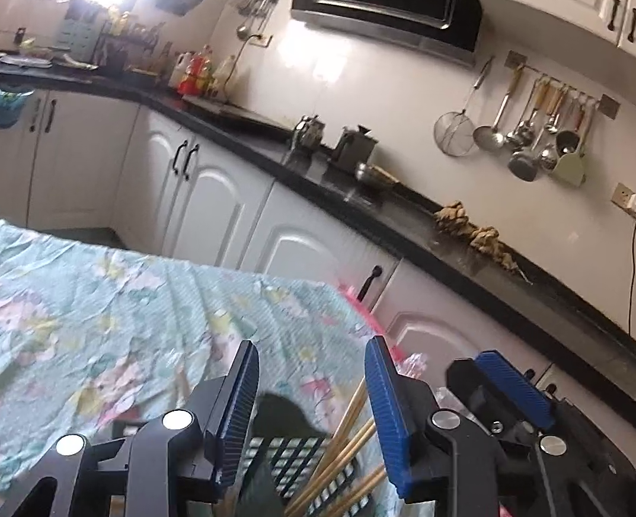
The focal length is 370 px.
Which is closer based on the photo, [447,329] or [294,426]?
[294,426]

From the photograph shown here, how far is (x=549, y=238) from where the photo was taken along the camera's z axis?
1.034 metres

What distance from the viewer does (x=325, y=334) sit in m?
0.596

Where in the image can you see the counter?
(412, 212)

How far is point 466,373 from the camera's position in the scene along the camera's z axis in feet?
0.508

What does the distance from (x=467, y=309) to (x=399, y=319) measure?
0.504 feet

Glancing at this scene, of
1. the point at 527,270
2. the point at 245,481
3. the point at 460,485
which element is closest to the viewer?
the point at 460,485

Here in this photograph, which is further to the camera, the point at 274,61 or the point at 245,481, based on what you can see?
the point at 274,61

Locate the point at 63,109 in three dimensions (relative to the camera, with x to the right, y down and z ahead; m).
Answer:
(-0.932, -0.558, 1.026)

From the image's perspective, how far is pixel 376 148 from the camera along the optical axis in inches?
53.05

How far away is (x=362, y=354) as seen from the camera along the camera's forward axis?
1.939 ft

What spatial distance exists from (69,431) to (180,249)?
99.9 cm

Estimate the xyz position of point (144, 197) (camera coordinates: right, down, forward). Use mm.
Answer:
(-677, -241, 1305)

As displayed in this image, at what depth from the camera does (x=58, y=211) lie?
1231mm

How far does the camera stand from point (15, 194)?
1.021 m

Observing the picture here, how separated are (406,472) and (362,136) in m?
1.284

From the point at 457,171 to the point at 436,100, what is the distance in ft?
0.912

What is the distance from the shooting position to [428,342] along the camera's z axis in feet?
2.397
